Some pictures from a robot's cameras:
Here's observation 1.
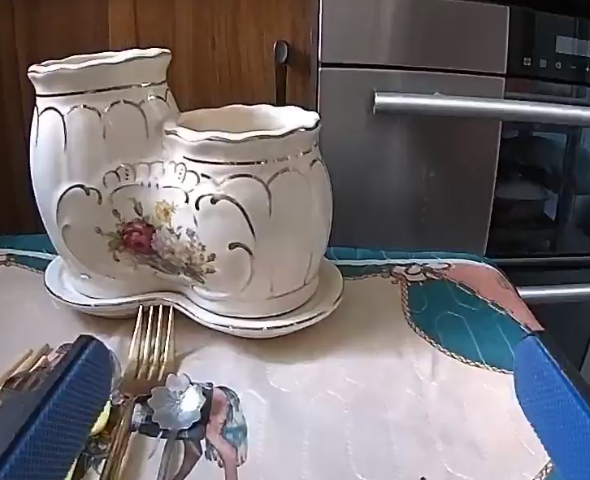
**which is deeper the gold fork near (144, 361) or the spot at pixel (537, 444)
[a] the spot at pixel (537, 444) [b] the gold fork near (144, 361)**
b

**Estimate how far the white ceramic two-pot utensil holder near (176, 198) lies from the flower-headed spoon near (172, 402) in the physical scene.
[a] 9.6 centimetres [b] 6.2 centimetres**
a

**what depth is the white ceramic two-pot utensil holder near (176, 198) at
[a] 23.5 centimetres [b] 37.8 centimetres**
a

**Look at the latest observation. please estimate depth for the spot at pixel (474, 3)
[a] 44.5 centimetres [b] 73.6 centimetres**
a

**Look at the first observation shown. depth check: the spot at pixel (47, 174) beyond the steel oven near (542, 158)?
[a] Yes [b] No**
b

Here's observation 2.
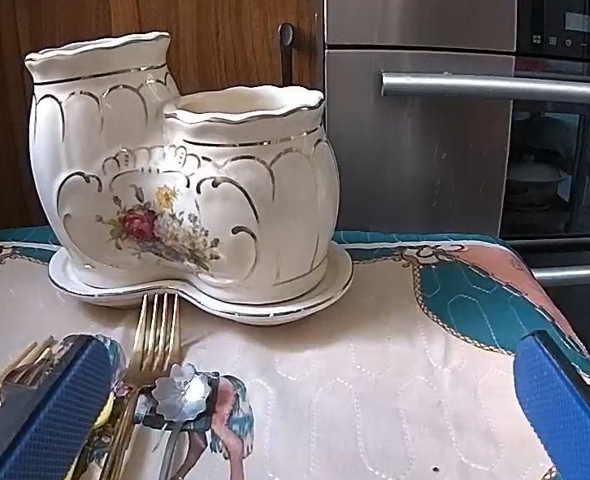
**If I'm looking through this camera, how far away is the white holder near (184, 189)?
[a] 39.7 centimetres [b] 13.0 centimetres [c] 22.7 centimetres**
c

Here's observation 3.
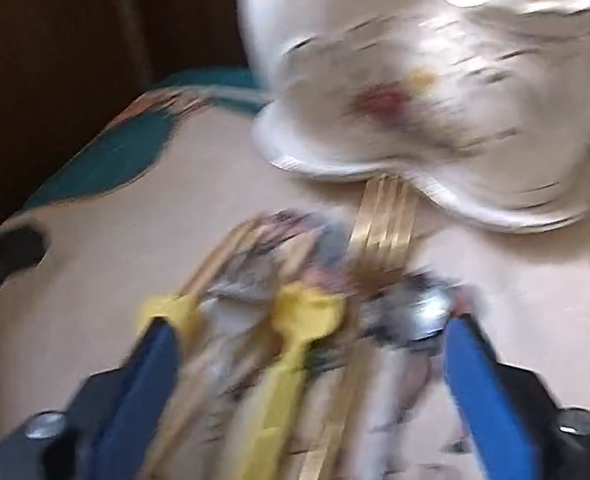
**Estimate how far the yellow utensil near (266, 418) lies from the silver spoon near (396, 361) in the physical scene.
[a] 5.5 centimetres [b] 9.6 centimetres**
a

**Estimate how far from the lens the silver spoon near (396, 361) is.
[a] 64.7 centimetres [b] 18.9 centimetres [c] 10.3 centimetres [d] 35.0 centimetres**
b

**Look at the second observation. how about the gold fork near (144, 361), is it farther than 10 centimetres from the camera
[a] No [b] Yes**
b

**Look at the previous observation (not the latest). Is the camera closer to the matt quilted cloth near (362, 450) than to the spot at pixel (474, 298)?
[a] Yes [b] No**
a

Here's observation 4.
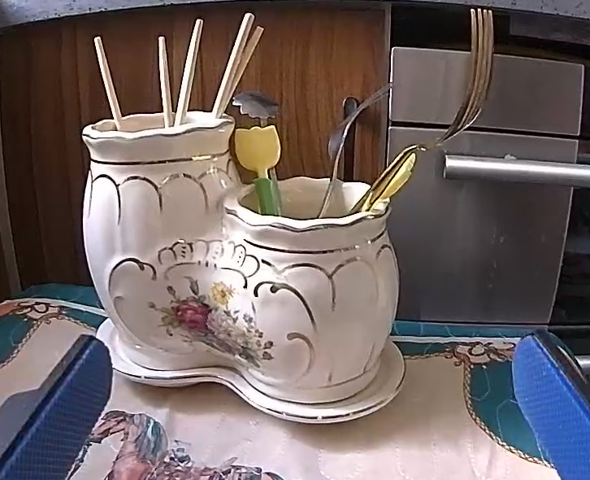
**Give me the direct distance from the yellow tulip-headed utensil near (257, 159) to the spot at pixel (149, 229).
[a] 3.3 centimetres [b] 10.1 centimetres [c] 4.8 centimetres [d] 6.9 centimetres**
d

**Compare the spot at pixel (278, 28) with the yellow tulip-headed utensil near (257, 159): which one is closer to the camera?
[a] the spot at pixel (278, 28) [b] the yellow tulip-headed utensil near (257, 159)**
b

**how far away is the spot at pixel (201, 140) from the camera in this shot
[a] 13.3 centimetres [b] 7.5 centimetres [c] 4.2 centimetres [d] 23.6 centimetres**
d

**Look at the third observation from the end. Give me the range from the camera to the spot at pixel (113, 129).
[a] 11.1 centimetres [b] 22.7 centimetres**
b

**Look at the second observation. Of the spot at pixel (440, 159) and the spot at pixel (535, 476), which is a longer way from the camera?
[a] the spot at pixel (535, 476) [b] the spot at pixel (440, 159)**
b

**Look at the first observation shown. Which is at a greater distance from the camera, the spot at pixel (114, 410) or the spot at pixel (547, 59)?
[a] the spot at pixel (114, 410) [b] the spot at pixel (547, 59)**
b

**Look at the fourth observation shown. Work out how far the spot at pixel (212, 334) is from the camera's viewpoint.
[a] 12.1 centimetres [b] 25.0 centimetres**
b

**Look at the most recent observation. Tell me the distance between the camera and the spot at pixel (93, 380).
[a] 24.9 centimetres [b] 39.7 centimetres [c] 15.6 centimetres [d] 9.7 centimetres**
d

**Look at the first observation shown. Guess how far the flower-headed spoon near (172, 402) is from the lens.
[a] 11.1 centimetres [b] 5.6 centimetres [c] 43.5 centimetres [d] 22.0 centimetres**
d

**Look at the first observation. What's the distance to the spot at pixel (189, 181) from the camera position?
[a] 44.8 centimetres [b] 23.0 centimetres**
b

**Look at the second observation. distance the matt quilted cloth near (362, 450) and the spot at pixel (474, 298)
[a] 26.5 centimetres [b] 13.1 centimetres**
b

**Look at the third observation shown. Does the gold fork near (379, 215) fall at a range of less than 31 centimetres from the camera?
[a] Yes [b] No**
a

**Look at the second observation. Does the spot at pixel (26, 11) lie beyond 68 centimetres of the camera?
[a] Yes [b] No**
b

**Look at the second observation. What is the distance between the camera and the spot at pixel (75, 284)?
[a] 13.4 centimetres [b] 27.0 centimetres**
b

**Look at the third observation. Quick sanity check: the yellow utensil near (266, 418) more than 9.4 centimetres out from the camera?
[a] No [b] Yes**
b

